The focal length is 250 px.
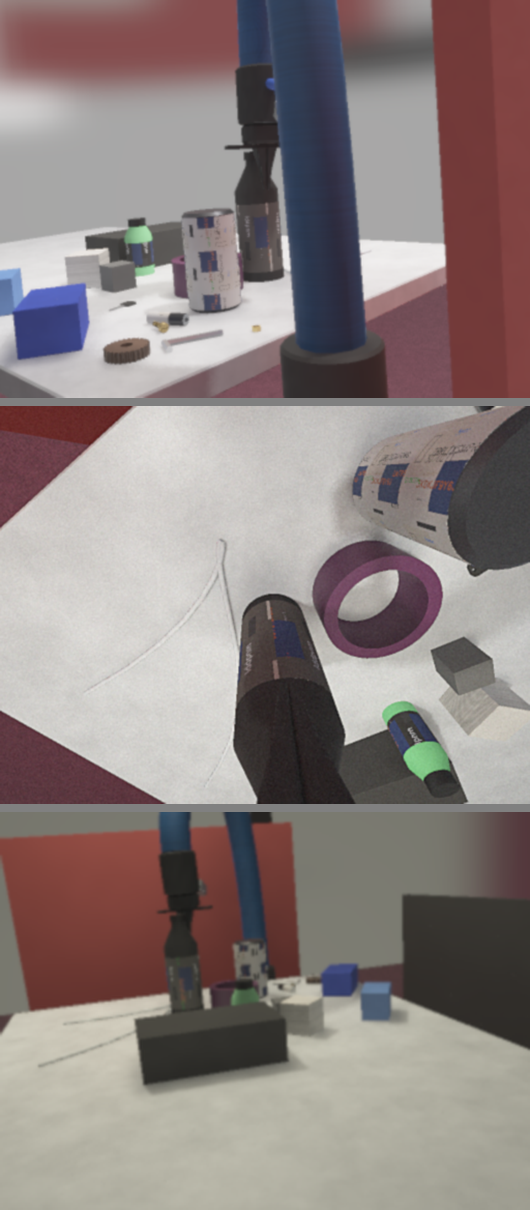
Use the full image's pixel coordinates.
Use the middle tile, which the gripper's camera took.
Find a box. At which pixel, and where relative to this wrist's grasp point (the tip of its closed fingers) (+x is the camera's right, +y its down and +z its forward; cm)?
(386, 774), offset (14.6, 18.0, 19.9)

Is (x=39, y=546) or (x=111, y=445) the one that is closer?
(x=111, y=445)

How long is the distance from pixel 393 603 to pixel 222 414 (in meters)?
0.225

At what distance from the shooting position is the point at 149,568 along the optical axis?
23.0 centimetres

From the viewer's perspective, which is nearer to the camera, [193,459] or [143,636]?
[193,459]

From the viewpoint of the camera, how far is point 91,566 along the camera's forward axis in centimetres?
22.7

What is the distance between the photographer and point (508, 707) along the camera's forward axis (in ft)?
0.873

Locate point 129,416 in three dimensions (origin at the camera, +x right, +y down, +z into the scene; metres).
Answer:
(-0.097, -0.135, 0.177)

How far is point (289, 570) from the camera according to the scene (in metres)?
0.237

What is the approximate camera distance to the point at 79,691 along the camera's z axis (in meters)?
0.299

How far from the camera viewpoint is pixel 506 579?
0.827 feet

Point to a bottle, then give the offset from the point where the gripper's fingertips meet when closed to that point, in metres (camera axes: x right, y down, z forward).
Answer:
(271,664), offset (-0.006, -0.001, 0.038)

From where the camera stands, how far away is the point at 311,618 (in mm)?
264

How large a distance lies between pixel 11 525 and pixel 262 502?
0.212 m

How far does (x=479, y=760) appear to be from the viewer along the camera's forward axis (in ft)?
1.345

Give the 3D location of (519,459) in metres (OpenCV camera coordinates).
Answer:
(0.094, -0.054, 0.091)

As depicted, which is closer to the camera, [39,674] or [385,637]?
[385,637]

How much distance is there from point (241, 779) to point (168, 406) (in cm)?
48.8

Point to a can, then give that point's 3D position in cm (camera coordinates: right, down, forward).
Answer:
[454,487], at (7.6, -4.7, 9.9)

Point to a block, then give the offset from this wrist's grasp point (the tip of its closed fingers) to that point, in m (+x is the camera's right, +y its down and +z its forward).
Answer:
(462,665), offset (0.198, 0.025, 0.140)

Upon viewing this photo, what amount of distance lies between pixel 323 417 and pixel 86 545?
0.221m
